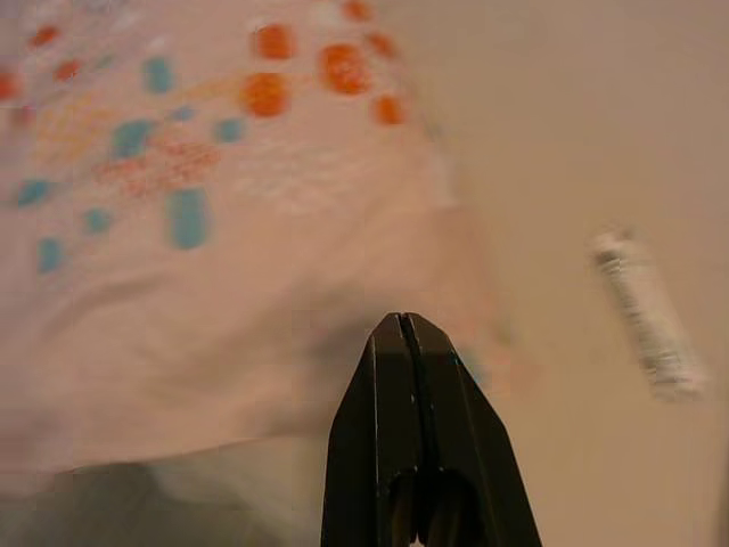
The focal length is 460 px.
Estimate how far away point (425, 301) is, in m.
0.272
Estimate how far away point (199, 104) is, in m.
0.287
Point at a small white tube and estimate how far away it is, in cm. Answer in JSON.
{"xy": [649, 312], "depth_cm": 38.6}
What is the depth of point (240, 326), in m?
0.258
